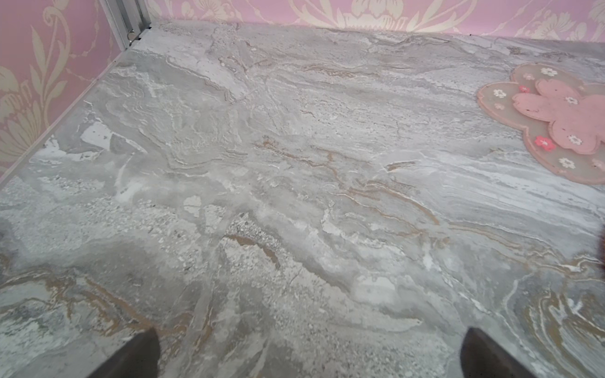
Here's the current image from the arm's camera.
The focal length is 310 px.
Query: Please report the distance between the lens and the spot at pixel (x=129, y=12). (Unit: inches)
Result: 15.5 inches.
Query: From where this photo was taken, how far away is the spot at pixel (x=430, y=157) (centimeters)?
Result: 23.3 centimeters.
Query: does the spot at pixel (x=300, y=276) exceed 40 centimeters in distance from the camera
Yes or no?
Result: No.
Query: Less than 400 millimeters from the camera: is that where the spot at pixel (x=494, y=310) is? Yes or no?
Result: Yes.
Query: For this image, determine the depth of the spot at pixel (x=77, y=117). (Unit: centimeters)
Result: 26.2 centimeters.
